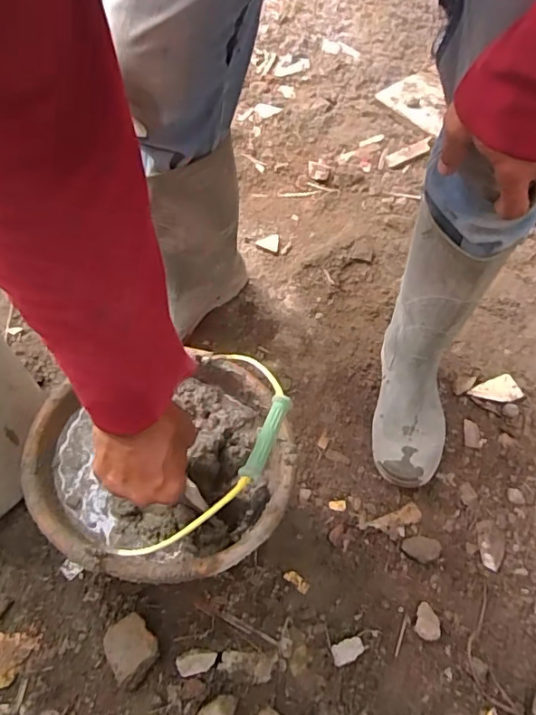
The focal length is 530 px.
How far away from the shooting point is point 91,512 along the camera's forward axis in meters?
0.597

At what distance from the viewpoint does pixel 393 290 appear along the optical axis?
951mm

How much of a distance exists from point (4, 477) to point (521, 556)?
700 millimetres

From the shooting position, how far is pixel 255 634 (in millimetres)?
671

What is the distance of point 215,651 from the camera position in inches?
25.91

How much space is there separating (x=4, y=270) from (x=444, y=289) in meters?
0.466

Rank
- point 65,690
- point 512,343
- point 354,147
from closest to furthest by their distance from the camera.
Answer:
point 65,690 → point 512,343 → point 354,147

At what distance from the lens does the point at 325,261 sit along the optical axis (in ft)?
3.183

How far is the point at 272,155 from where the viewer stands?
44.14 inches

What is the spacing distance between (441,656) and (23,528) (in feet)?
1.903

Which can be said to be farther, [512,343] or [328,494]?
[512,343]

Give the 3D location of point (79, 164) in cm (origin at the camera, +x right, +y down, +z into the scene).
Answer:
(-10.5, -10.8, 29.7)

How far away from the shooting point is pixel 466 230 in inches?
21.47

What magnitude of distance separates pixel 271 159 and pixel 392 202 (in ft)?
0.889

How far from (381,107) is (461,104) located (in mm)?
780

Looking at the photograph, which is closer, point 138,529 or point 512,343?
point 138,529

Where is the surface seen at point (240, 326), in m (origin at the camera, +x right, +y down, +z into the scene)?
(-0.047, -0.054, 0.912)

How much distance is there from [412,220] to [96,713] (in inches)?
36.37

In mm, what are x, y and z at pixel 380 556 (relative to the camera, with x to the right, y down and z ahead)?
(154, 272, 728)

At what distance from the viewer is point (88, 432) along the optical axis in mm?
643

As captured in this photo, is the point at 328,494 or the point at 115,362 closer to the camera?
the point at 115,362

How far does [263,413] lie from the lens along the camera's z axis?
25.19 inches

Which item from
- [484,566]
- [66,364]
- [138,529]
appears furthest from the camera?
[484,566]
